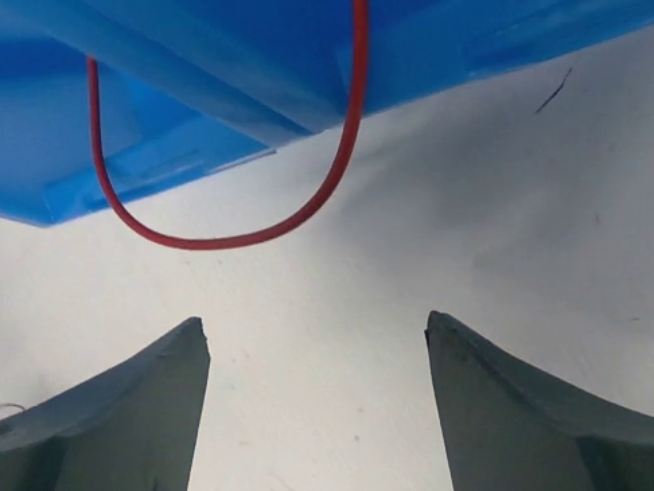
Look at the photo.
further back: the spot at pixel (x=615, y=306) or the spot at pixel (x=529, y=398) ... spot at pixel (x=615, y=306)
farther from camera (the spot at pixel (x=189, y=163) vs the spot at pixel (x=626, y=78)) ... spot at pixel (x=189, y=163)
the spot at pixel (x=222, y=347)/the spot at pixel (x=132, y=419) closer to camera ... spot at pixel (x=132, y=419)
